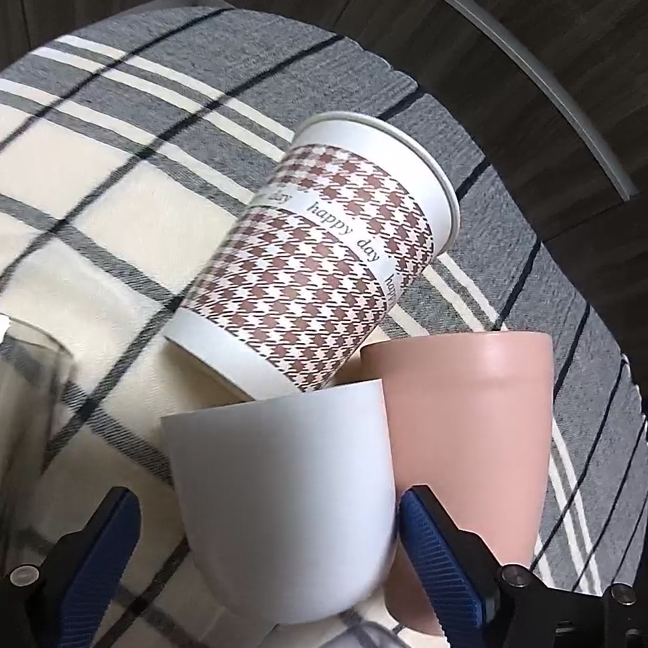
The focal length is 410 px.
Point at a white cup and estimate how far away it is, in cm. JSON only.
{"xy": [281, 499], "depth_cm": 9.5}
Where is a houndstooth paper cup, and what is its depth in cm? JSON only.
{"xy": [321, 271], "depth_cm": 11.0}
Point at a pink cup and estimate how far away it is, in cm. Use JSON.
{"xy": [469, 459], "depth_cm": 10.9}
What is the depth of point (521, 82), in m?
0.437
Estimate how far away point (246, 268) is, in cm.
11.2
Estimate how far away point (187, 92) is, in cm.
16.8
